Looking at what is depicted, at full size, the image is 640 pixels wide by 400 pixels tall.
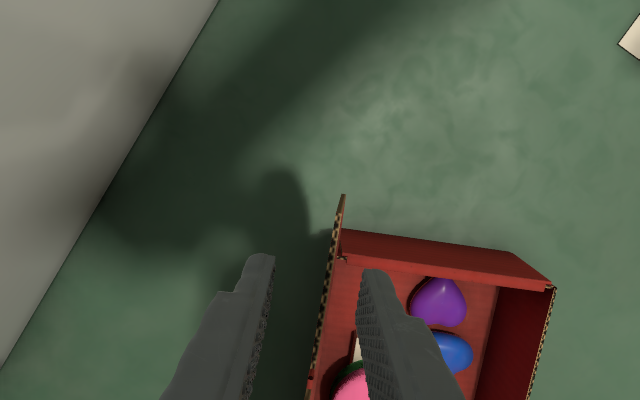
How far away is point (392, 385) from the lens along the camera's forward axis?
0.124m

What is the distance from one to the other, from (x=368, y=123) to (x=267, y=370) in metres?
0.254

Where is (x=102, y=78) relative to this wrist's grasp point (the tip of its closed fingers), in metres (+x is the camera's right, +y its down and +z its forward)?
(-0.130, -0.111, 0.088)

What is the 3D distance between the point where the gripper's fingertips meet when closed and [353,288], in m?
0.250

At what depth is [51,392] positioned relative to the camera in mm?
470

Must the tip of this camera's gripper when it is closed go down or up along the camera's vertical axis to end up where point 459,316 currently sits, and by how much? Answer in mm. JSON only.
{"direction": "down", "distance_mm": 67}

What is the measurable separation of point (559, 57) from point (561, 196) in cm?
12.2

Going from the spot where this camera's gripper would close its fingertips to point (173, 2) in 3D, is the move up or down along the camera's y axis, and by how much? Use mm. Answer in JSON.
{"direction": "up", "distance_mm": 170}

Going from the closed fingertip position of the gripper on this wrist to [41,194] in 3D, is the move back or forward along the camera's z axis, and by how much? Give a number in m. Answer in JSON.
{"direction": "forward", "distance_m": 0.108}

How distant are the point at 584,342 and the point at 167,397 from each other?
0.473m

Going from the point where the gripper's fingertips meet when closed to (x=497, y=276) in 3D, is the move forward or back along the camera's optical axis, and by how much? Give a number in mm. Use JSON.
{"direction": "forward", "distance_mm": 160}

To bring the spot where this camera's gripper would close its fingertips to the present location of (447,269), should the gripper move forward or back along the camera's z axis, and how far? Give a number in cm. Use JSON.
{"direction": "forward", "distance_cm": 15.9}

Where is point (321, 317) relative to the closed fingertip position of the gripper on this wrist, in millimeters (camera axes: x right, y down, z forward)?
(2, 17, 18)

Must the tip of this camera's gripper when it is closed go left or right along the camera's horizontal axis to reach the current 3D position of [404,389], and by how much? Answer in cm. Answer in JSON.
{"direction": "right", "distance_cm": 2.2}

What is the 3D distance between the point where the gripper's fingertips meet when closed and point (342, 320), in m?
0.262

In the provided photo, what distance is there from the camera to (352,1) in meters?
0.403

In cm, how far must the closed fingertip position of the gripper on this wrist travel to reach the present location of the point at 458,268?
19.3

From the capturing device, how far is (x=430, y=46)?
0.410m

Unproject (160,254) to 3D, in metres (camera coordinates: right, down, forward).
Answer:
(-0.147, 0.050, 0.444)

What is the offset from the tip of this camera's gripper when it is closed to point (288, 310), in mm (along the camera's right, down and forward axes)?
(-28, 67, 250)
